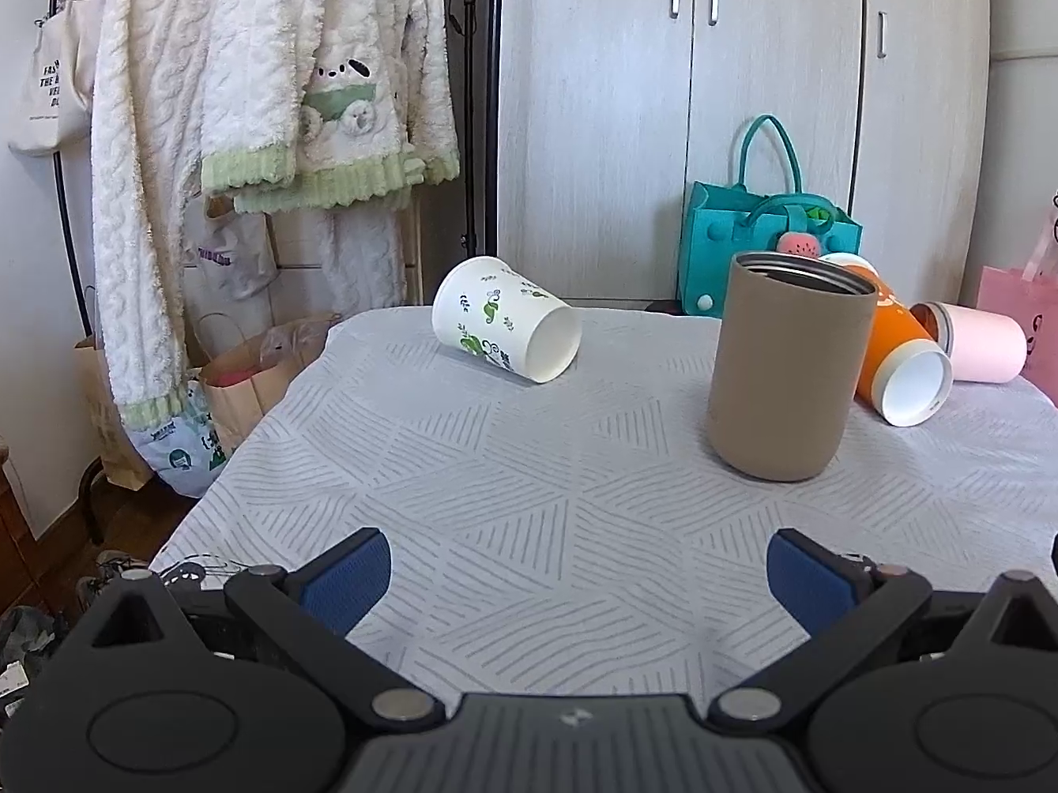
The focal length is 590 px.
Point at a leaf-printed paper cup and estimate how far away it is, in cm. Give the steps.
Position in the image: (496, 316)
Edge pixels: (440, 288), (577, 346)
Apparent size = √((577 - 440)² + (346 - 288)²) = 149 px
Actual size ≈ 9.8 cm
Distance from the camera = focal length · actual size / apparent size = 590 · 9.8 / 149 = 38.8 cm
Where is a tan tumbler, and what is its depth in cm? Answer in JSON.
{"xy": [795, 330], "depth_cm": 24.6}
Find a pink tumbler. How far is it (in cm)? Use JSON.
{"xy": [984, 344], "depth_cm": 38.8}
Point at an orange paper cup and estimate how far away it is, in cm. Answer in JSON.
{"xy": [905, 381], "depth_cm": 32.9}
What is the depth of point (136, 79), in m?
0.583
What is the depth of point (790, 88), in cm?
94.4
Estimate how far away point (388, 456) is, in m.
0.293
